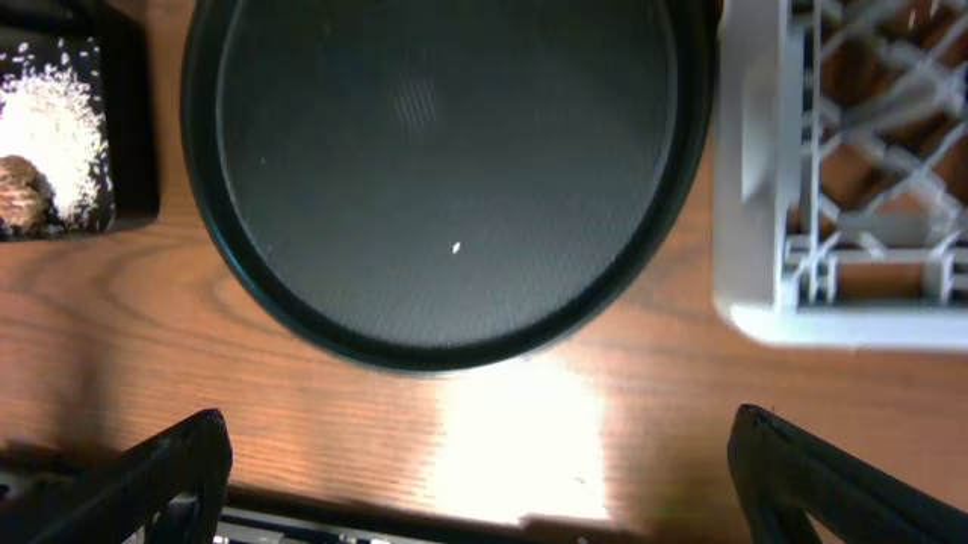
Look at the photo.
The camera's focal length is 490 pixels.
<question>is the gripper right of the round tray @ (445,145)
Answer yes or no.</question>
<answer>yes</answer>
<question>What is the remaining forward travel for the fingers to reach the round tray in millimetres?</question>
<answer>261 millimetres</answer>
